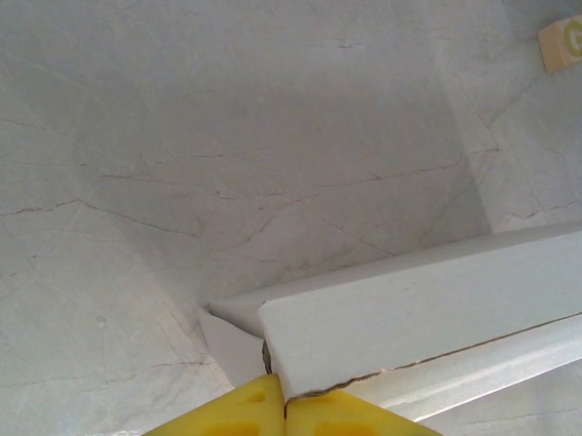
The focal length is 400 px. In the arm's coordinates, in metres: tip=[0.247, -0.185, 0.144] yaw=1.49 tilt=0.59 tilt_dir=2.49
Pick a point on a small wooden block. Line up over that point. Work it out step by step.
Small wooden block: at (566, 45)
Spot straight below the gripper: (212, 331)
Error right in the image ≈ 0.242 m
Error up in the image ≈ 0.177 m
Image right, in the arm's axes = (cos(yaw), sin(yaw)) = (cos(1.49), sin(1.49)) = (0.081, 0.997)
Image up, in the arm's axes = (-sin(yaw), cos(yaw)) = (-0.997, 0.081)
Move = error right · image right + error up · image up = 0.242 · (0.081, 0.997) + 0.177 · (-0.997, 0.081) = (-0.157, 0.256) m
New position = tip + move = (0.247, -0.185) + (-0.157, 0.256) = (0.090, 0.071) m
Length of the move = √((-0.157)² + 0.256²) = 0.300 m
Lined up already (within 0.02 m)? 0.300 ≥ 0.02, so no
